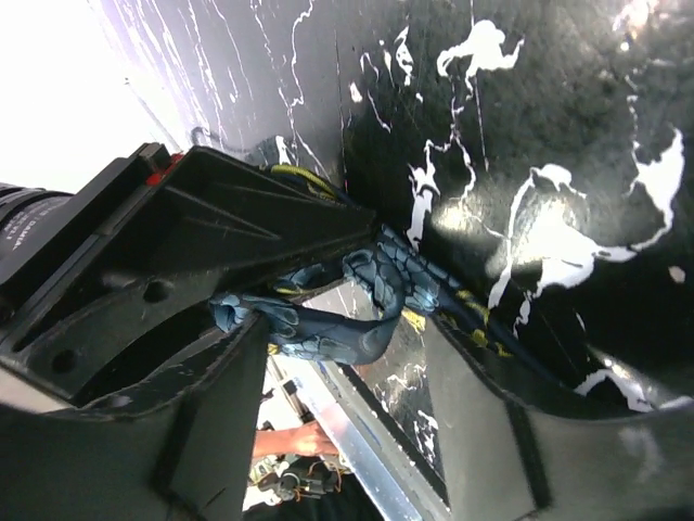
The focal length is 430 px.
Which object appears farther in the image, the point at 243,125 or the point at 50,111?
the point at 50,111

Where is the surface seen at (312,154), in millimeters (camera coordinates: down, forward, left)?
(-49, 189, 17)

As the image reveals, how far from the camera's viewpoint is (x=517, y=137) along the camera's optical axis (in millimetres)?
90

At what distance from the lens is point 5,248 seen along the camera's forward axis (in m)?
0.155

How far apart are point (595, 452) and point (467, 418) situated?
1.73 inches

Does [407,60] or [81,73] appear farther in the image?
[81,73]

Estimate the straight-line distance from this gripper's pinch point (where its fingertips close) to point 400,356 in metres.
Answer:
0.094

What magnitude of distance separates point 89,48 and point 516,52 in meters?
0.760

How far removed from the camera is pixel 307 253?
151mm

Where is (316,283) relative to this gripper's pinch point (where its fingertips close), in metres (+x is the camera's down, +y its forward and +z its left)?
(-0.012, 0.017, 0.012)

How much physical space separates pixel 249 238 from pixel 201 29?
0.144 meters

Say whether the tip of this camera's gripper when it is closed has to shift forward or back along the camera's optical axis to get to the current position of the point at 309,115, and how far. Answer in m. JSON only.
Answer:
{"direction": "forward", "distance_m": 0.021}

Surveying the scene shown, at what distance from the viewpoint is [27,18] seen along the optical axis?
57.3cm

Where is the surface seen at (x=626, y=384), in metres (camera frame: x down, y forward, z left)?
(0.029, 0.101, -0.066)

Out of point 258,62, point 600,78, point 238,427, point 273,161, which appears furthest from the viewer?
point 273,161

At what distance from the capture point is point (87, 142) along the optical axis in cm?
72.7

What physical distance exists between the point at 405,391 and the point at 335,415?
333 mm

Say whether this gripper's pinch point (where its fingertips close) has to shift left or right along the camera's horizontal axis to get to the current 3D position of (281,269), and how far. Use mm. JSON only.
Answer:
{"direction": "left", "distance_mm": 23}

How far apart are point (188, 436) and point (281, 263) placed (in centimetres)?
8.3

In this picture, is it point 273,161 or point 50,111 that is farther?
point 50,111

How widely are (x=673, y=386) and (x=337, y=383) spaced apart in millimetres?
365

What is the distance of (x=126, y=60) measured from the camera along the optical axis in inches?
20.83

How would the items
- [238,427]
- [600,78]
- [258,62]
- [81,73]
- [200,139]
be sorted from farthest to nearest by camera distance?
[81,73], [200,139], [258,62], [238,427], [600,78]

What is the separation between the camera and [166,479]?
65mm

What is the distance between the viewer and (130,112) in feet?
2.423

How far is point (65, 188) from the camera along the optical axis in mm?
756

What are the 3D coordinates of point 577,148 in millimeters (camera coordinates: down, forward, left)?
(-22, 80, -43)
